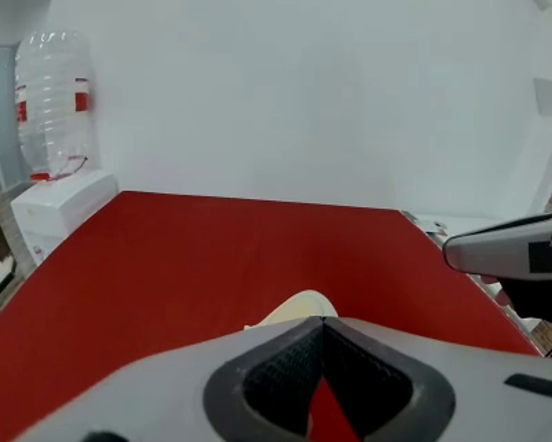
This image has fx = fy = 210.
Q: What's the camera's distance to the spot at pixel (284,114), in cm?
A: roughly 65.0cm
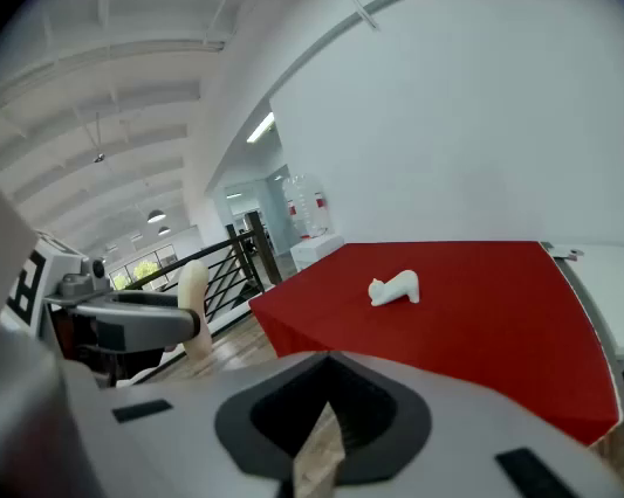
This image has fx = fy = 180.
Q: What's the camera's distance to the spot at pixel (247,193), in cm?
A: roughly 519.5cm
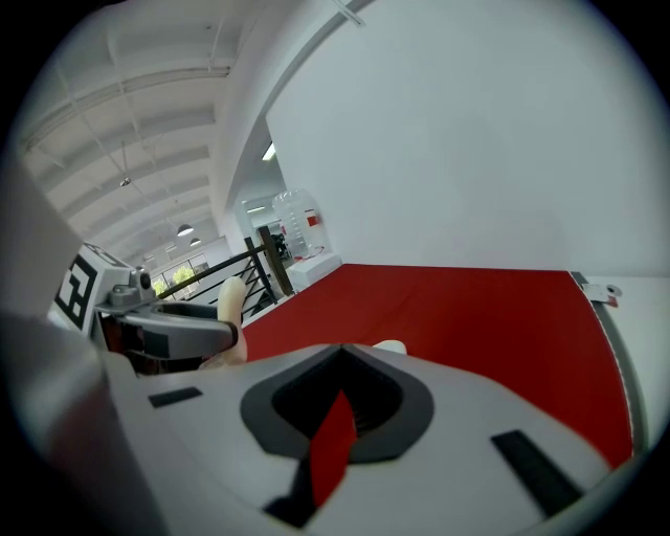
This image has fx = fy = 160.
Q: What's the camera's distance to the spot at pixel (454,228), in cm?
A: roughly 54.0cm
